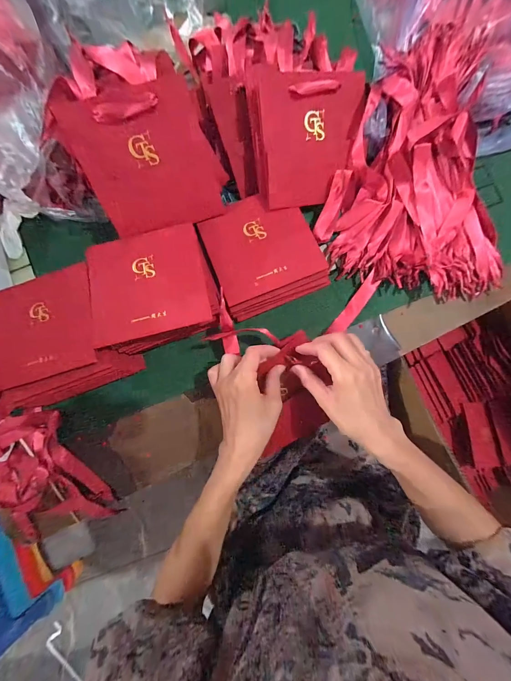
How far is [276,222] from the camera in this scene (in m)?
0.365

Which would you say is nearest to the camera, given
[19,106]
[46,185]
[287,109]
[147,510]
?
[19,106]

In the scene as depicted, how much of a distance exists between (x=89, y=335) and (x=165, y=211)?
0.181 metres

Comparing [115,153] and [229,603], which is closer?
[115,153]

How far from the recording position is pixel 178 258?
13.25 inches

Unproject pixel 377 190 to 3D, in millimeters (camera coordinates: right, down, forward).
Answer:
(163, -201, 358)

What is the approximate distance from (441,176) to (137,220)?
0.393 meters

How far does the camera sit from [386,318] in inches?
15.03

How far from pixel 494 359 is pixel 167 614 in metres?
0.723

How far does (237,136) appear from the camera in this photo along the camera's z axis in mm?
360

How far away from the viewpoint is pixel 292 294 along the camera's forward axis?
1.180ft

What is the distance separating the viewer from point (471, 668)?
19.5cm

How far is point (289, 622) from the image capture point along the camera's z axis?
0.237 metres

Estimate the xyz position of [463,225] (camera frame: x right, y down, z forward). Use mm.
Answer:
(270, -150, 346)

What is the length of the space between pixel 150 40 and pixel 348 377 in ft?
1.802

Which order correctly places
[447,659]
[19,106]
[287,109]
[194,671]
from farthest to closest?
[287,109] > [19,106] > [194,671] > [447,659]

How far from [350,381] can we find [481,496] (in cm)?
73.2

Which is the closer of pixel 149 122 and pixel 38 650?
pixel 149 122

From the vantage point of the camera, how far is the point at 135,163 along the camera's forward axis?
0.308 meters

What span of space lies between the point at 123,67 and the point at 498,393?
0.851 m

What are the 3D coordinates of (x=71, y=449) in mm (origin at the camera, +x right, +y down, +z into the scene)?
(-266, 158, 387)

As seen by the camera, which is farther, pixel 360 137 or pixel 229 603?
pixel 229 603

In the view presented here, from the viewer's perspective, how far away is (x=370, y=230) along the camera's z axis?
36.5 centimetres
